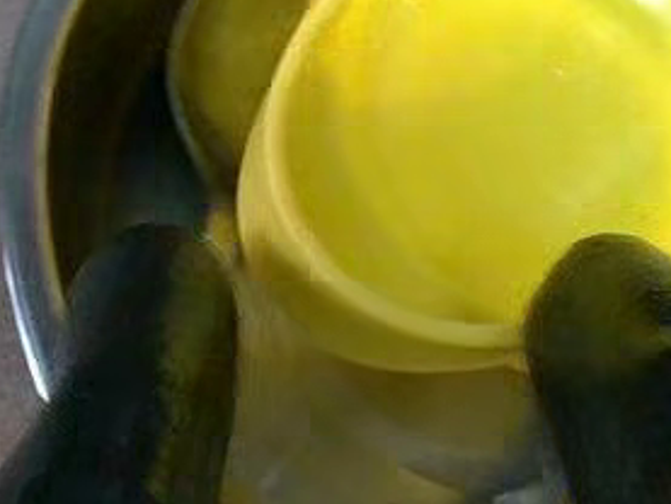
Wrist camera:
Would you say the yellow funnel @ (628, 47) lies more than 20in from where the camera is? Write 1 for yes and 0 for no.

0

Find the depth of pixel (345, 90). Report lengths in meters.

~0.147m

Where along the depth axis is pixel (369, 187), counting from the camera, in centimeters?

~14.7cm

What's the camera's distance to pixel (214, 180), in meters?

~0.145m

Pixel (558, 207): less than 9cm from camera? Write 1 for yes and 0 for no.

0

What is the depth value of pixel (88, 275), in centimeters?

~9.4cm

